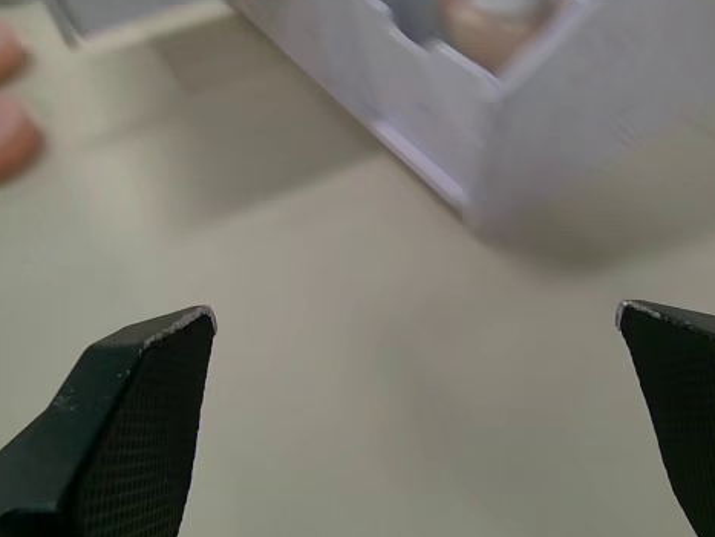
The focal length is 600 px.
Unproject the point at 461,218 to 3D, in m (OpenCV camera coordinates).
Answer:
(0.044, -0.021, 0.252)

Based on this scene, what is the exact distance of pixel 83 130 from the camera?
0.309m

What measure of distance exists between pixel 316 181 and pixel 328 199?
14mm

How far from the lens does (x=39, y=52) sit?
0.364 meters

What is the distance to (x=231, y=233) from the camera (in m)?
0.254

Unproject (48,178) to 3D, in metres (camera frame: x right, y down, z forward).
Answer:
(-0.147, -0.043, 0.286)

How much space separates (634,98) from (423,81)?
0.294 feet

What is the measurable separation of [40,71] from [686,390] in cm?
37.6

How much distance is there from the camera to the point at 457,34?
0.773ft

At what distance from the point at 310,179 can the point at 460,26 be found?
91 mm

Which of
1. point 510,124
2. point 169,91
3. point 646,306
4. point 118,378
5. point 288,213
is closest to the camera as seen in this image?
point 118,378

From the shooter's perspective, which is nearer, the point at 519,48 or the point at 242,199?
the point at 519,48

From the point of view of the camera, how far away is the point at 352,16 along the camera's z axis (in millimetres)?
261

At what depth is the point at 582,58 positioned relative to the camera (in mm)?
209

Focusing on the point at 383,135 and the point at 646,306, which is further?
the point at 383,135

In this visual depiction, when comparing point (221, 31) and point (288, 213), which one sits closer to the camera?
point (288, 213)

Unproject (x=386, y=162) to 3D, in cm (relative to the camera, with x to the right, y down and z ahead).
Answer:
(1.4, -4.9, 27.9)

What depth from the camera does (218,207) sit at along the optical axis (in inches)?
10.43

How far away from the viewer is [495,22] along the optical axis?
0.715ft

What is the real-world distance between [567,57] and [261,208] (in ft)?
0.448

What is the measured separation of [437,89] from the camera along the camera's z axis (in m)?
0.230

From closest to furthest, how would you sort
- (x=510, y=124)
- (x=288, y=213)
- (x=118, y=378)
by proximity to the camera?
(x=118, y=378) → (x=510, y=124) → (x=288, y=213)
